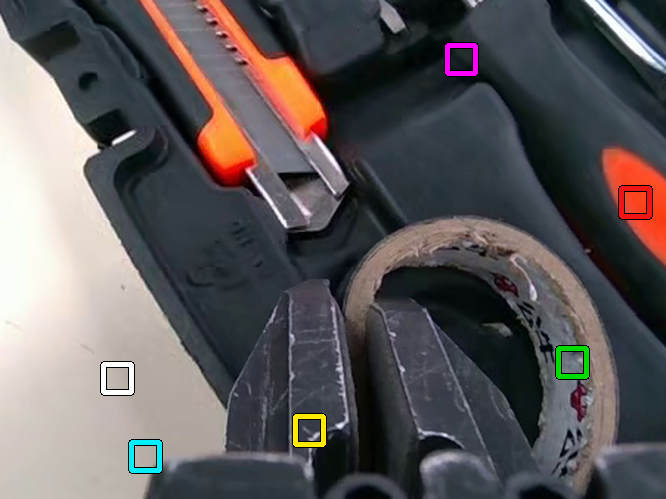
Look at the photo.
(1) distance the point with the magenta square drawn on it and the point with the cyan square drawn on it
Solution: 0.116 meters
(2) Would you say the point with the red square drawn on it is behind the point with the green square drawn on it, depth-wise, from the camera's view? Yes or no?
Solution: yes
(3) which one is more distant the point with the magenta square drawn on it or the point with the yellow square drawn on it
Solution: the point with the magenta square drawn on it
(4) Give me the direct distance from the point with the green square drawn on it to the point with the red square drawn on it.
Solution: 0.045 meters
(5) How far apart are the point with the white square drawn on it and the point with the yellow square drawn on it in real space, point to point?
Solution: 0.086 meters
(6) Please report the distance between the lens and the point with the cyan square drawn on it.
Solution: 0.126 meters
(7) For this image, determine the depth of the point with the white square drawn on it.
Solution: 0.132 meters
